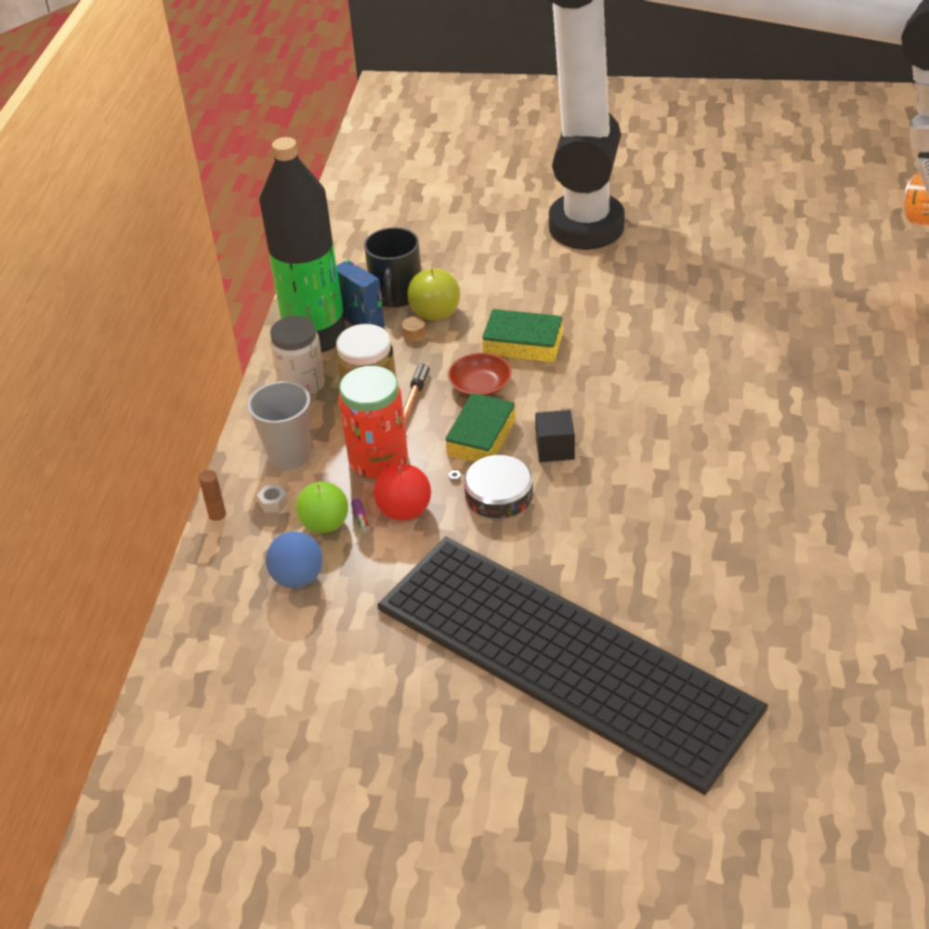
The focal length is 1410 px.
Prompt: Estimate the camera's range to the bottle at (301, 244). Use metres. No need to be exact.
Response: 1.9

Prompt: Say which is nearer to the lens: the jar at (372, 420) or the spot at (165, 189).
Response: jar at (372, 420)

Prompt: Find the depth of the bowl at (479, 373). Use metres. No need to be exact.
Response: 1.9

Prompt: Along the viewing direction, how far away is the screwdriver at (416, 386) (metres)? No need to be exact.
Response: 1.9

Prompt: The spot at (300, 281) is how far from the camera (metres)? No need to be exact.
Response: 1.9

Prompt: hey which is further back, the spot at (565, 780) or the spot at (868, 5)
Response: spot at (868, 5)

